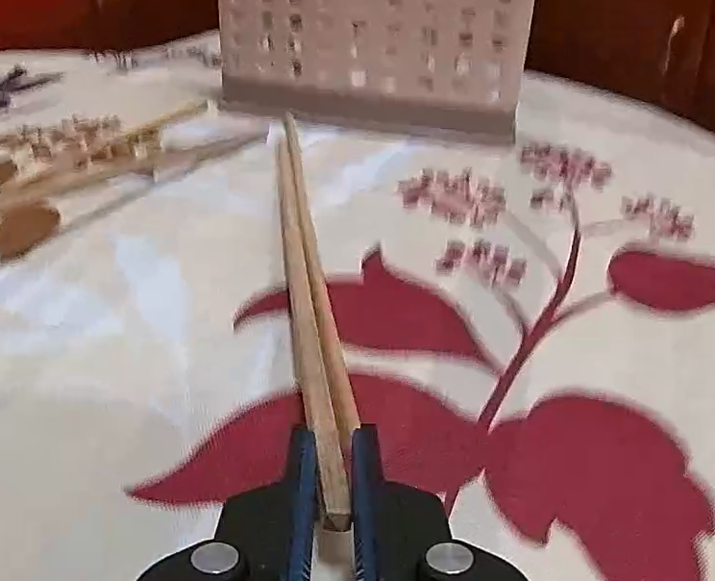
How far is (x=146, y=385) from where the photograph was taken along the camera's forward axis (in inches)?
6.71

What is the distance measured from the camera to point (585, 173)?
31.8 cm

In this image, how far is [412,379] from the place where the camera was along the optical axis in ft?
0.591

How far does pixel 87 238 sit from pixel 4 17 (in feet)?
2.294

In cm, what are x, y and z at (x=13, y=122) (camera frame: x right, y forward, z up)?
(-23.6, 34.8, 11.7)

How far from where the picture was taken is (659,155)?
1.172 ft

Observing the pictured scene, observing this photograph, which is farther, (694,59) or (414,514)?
(694,59)

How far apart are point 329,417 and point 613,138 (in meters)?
0.317

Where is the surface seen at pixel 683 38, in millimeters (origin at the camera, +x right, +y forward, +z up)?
(366, 547, 280)

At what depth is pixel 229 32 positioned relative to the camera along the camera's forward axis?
12.93 inches

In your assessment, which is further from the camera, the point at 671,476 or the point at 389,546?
the point at 671,476

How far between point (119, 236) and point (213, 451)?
12.3 cm

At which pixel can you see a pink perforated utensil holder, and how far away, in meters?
[372, 12], 0.298 meters

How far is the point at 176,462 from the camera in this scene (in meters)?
0.148

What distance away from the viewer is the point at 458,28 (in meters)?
0.295

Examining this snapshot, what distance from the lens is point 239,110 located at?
355mm

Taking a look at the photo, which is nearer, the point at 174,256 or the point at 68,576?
the point at 68,576

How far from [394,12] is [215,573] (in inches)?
11.67
